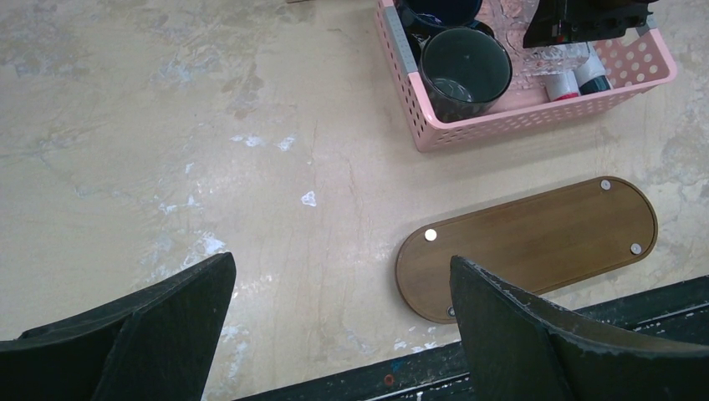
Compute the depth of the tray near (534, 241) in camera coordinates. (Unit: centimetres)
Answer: 38.2 centimetres
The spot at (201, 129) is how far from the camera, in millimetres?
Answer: 400 millimetres
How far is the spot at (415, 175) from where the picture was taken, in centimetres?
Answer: 41.4 centimetres
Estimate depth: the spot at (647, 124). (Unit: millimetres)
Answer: 467 millimetres
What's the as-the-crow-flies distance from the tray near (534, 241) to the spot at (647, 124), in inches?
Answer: 10.0 inches
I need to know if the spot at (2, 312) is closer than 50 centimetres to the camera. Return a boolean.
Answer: true
